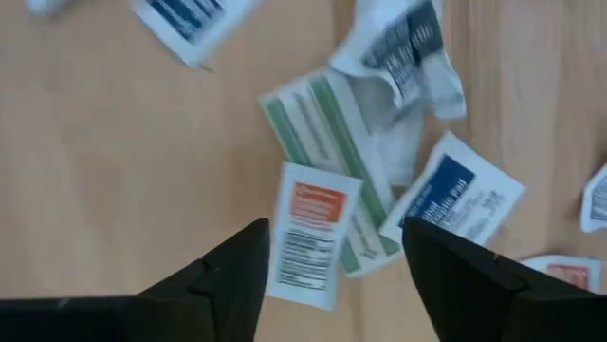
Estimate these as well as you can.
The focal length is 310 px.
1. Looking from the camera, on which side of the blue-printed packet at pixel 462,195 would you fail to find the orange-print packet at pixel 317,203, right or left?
right
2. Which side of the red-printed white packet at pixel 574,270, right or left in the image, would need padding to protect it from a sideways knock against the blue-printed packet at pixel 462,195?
left
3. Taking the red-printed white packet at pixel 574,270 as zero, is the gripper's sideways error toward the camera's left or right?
left
